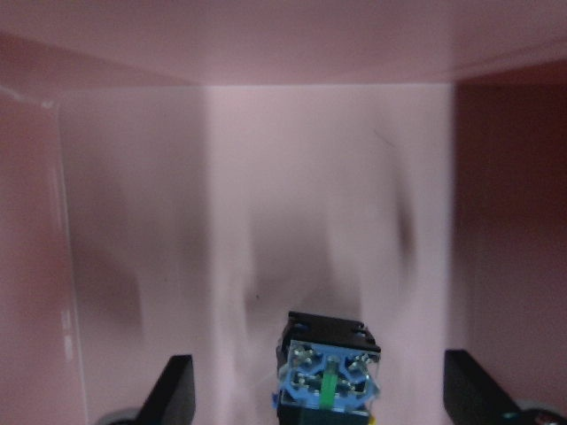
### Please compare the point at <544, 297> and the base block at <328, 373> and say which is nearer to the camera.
base block at <328, 373>

